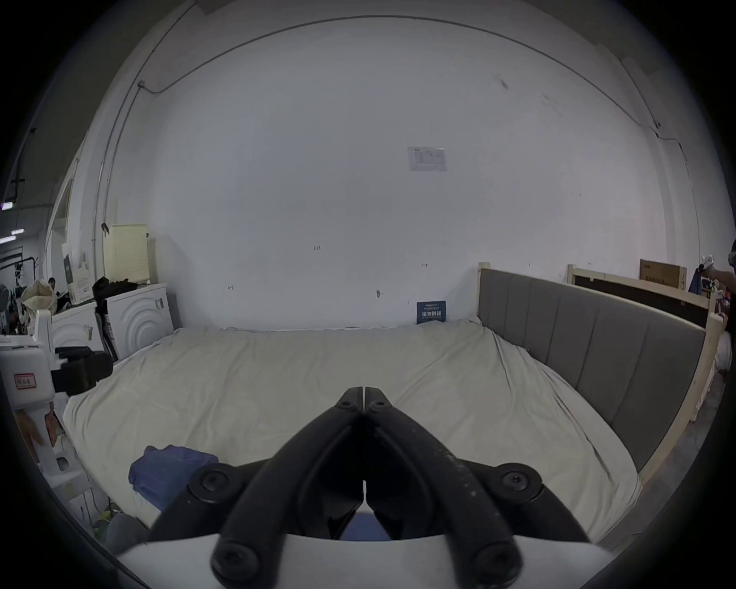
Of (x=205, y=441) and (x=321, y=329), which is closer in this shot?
(x=205, y=441)

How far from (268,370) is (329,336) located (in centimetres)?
40.0

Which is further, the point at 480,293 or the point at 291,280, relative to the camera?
the point at 291,280

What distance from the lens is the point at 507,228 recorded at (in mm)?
1135

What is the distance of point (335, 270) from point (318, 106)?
3.540 ft

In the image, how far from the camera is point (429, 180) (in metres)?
1.10

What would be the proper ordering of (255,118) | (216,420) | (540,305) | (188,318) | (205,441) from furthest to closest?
(188,318)
(255,118)
(540,305)
(216,420)
(205,441)

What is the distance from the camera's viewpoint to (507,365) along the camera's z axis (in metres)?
0.60

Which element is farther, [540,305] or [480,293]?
[480,293]

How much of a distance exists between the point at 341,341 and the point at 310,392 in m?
0.42

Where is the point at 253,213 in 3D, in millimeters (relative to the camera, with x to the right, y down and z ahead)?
(-707, -509, 1169)

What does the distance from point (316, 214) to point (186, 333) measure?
1112 mm

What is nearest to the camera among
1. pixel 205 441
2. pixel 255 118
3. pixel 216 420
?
pixel 205 441

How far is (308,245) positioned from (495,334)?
1.07 m

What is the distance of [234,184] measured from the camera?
1132 millimetres

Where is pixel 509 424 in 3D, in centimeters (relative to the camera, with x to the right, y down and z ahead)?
(33.6, 30.7, 38.7)

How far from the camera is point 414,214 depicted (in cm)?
115.0

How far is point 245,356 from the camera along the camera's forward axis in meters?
0.83

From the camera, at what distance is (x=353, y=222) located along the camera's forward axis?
1.17 m

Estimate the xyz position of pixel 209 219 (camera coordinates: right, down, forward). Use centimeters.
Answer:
(-109.5, -52.4, 118.0)

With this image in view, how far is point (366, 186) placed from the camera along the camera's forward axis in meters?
1.13

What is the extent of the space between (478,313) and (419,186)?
79.2 cm

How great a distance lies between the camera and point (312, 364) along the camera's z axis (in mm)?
775
